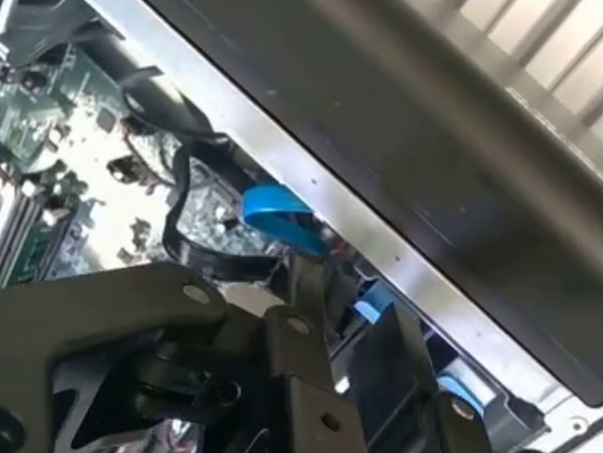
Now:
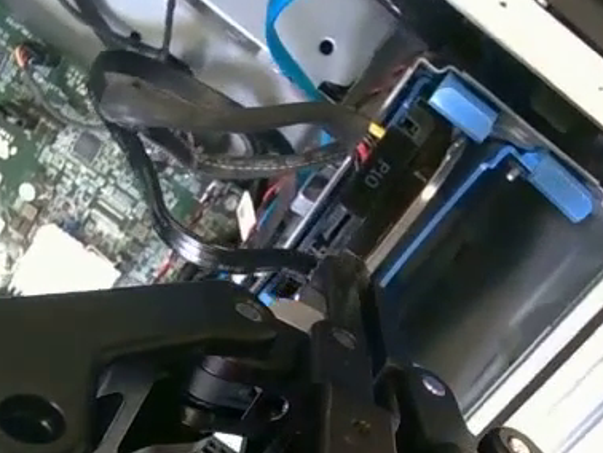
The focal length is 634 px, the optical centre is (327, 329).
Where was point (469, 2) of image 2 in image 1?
[370, 253]
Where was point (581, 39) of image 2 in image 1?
[462, 294]
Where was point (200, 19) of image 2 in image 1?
hidden
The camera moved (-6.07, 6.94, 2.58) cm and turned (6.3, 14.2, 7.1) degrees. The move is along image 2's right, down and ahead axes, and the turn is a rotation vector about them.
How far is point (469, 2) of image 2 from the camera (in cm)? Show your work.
Same point in image 1: (370, 253)
Lens distortion: small
Without the rotation = (370, 253) rotated by (-6.3, -14.2, -7.1) degrees = (207, 328)
Disparity in y = 328 - 2 = 326 px
Pixels from centre = 328 - 329 = -1 px
Depth = (focal length * move down - pixels from centre * move ahead) / disparity = (634 * 6.94 - (-1) * 2.58) / 326 = (4399.96 - (-2.58)) / 326 = 4402.54 / 326 = 13.5 cm
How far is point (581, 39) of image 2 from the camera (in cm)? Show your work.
Same point in image 1: (462, 294)
Lens distortion: small
Without the rotation = (462, 294) rotated by (-6.3, -14.2, -7.1) degrees = (302, 358)
Disparity in y = 358 - 39 = 319 px
Pixels from centre = 358 - 329 = 29 px
Depth = (focal length * move down - pixels from centre * move ahead) / disparity = (634 * 6.94 - 29 * 2.58) / 319 = (4399.96 - 74.82) / 319 = 4325.14 / 319 = 13.6 cm
